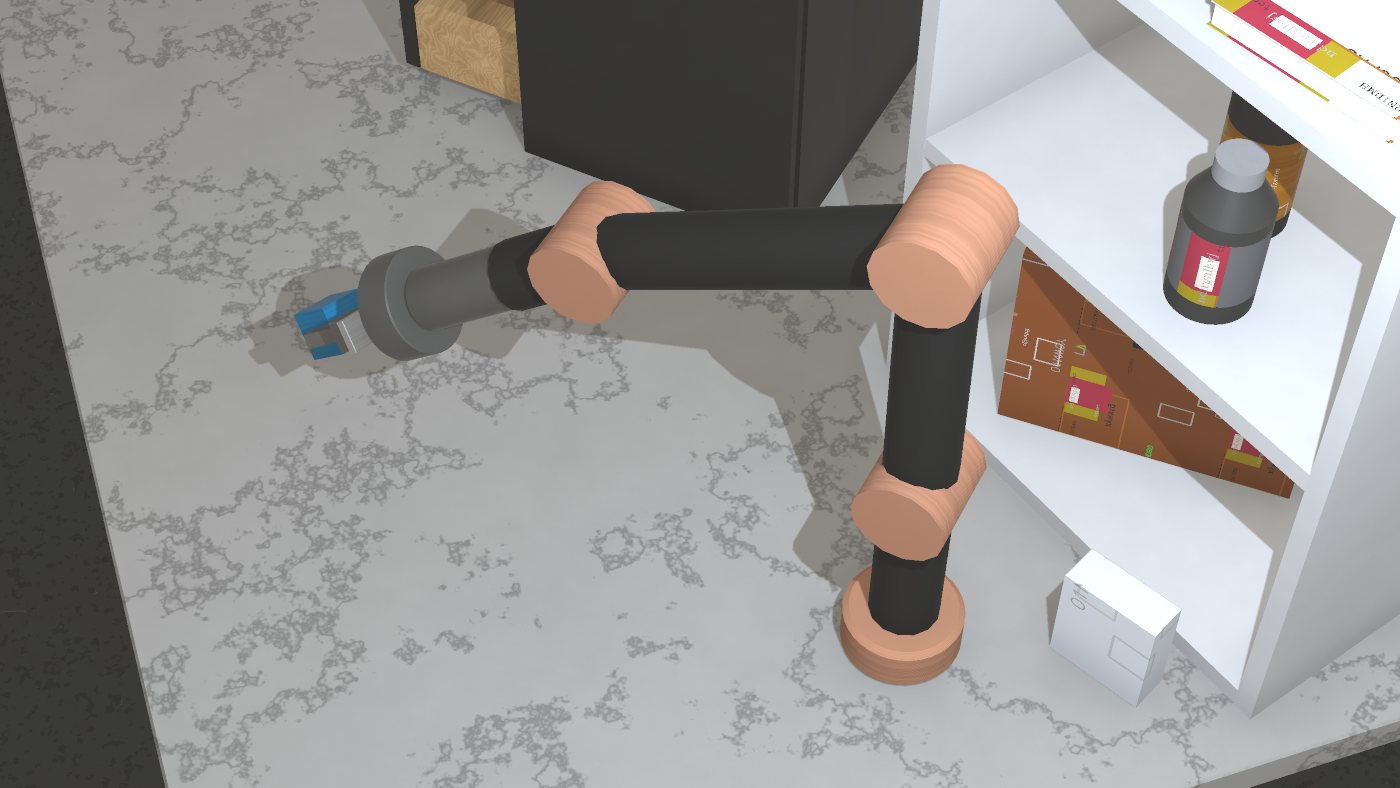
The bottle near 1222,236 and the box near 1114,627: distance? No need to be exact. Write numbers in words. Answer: one foot
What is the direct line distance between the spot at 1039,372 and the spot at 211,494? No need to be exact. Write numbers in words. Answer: two feet
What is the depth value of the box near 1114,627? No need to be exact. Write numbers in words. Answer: five feet
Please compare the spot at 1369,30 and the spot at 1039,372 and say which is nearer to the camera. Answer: the spot at 1369,30
